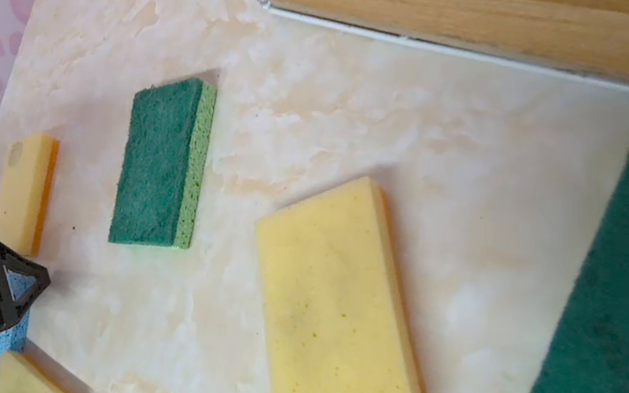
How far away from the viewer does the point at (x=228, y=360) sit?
293 mm
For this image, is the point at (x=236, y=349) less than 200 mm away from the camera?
no
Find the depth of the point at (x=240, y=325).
295 mm
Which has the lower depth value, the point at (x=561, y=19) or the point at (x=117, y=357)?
the point at (x=561, y=19)
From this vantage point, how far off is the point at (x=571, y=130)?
241 mm
